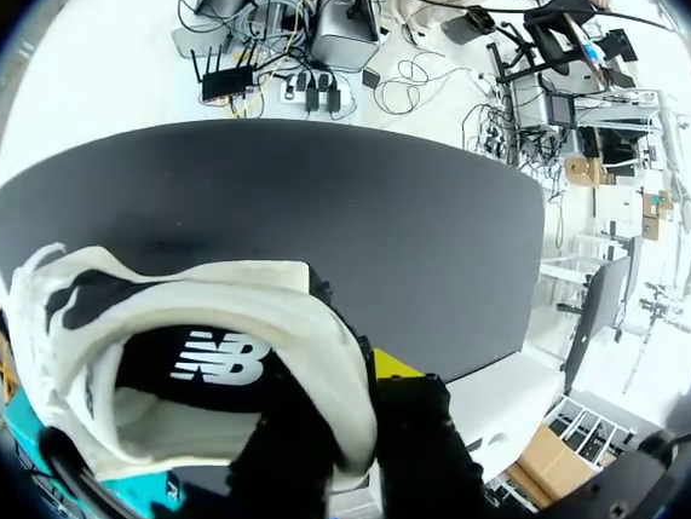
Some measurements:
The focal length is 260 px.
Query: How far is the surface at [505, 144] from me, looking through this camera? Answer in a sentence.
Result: Relative to the camera, the surface at [505, 144] sits at a depth of 127.5 centimetres.
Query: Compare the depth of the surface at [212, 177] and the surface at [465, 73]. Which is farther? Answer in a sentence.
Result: Between the surface at [212, 177] and the surface at [465, 73], the one lying at greater depth is the surface at [465, 73].
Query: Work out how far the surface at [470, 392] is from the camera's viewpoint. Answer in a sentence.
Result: In this image, the depth of the surface at [470, 392] is roughly 36.3 centimetres.
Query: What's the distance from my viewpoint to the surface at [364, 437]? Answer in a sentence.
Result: Along the camera's viewing axis, the surface at [364, 437] is 6.7 centimetres out.
